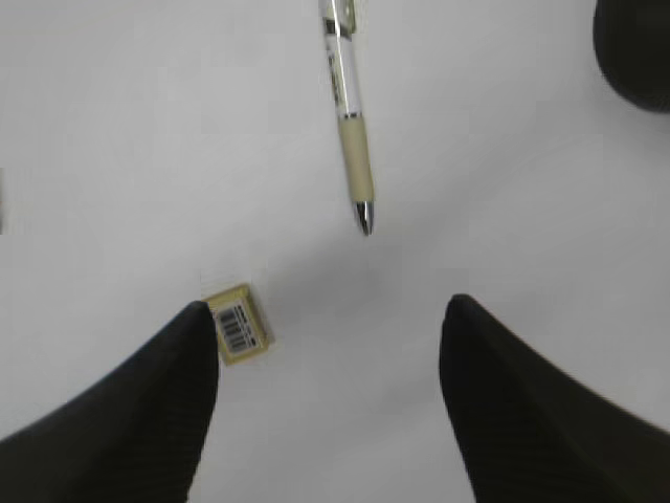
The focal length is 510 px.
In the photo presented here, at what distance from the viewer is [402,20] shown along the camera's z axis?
22.4 centimetres

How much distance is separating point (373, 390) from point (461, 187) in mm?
109

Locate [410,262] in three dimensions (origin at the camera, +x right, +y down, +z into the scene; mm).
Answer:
(35, 14, 245)

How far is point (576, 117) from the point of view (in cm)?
23.5

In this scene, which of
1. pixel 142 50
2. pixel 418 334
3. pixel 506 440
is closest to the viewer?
pixel 506 440

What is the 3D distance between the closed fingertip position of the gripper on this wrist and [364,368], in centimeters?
14.0

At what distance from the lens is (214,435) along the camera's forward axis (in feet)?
0.844

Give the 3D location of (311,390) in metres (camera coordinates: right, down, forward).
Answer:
(-0.013, 0.078, 0.255)

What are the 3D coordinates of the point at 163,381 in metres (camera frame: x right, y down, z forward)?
(-0.029, 0.025, 0.086)

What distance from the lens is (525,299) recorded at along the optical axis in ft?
0.820

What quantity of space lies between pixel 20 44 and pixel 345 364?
205 mm

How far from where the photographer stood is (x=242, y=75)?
0.227 m

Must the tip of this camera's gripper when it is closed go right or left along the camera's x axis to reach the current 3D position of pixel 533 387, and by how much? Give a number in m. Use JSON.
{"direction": "right", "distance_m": 0.032}

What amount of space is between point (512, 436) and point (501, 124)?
178 mm

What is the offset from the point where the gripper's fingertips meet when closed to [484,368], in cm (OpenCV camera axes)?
(2.8, -0.1, -2.7)

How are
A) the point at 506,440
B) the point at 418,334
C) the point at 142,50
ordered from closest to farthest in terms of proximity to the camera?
the point at 506,440 < the point at 142,50 < the point at 418,334

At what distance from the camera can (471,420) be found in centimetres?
10.2

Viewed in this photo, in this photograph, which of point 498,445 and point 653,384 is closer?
point 498,445

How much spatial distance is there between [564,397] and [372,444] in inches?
7.91

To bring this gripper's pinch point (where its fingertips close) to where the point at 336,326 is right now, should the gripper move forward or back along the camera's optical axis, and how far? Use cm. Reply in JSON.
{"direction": "forward", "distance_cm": 12.8}

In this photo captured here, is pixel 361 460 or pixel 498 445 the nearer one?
pixel 498 445

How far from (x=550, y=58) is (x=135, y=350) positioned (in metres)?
0.235

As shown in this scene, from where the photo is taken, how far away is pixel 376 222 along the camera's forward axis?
24.0 cm

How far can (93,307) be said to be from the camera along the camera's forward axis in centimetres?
24.4

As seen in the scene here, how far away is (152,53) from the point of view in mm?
225

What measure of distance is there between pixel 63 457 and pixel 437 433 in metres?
0.227
